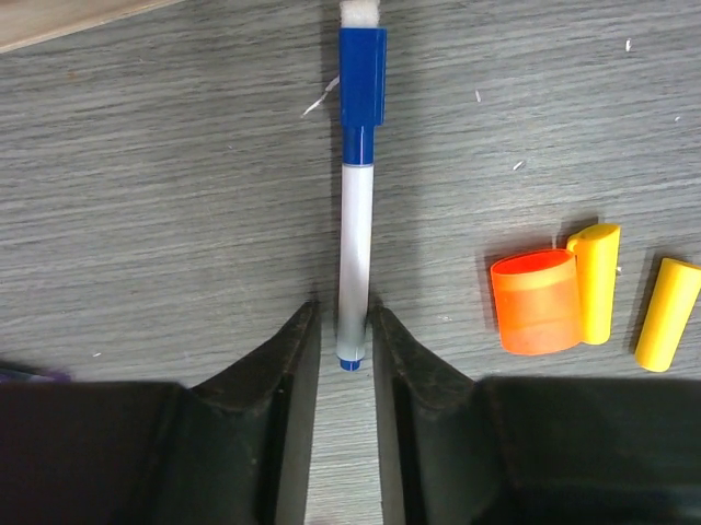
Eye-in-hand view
The surface at (412, 147) and the surface at (272, 435) sit about 9.9 centimetres from each other.
The surface at (267, 378) and the surface at (227, 219) are 7.0 centimetres apart.
The distance from the camera to the surface at (227, 219) is 13.7 centimetres.
Between the surface at (572, 196) and the surface at (272, 435), the one that comes first in depth is the surface at (272, 435).
The depth of the surface at (267, 378) is 8.2 centimetres.
